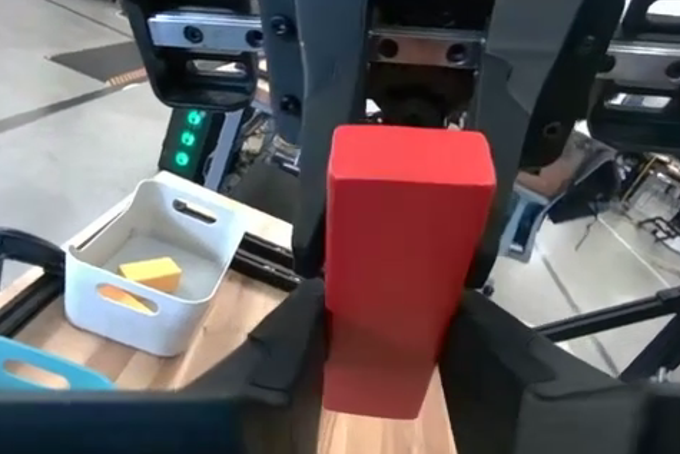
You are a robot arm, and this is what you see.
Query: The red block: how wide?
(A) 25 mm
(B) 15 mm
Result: A
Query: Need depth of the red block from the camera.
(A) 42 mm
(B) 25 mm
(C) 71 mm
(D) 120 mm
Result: C
